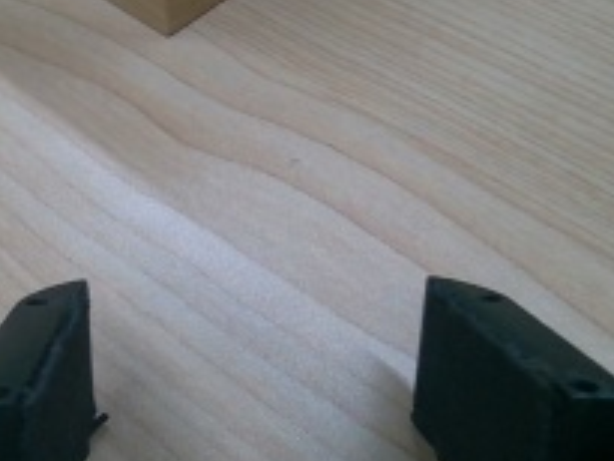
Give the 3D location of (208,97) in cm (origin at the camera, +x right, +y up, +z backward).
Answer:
(-2.2, 3.0, -14.6)

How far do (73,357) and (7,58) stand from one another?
99 millimetres

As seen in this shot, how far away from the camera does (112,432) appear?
0.100 m

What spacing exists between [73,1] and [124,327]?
3.69 inches

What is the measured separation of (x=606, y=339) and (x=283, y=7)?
0.344 feet

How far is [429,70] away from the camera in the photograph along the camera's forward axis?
0.522ft

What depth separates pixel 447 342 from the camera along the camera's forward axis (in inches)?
3.36

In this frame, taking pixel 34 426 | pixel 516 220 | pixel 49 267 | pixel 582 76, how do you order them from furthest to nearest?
1. pixel 582 76
2. pixel 516 220
3. pixel 49 267
4. pixel 34 426

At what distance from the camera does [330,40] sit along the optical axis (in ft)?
0.530

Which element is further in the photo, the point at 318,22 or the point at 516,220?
the point at 318,22

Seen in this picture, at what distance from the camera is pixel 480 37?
168mm

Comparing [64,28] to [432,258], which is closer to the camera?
[432,258]

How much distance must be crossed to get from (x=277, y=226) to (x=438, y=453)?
0.051m

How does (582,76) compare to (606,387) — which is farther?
(582,76)

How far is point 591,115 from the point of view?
0.513ft

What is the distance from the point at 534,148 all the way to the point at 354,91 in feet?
0.130

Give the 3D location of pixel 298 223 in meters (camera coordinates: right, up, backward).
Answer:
(-0.002, 0.001, -0.129)

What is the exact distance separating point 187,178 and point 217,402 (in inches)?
1.91

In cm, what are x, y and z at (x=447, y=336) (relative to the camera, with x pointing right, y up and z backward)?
(1.7, -1.4, -8.5)

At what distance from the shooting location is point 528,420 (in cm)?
7.1

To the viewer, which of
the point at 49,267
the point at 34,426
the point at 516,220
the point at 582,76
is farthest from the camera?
the point at 582,76

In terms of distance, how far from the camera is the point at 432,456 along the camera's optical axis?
10.5 centimetres

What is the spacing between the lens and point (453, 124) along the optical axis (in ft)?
0.492
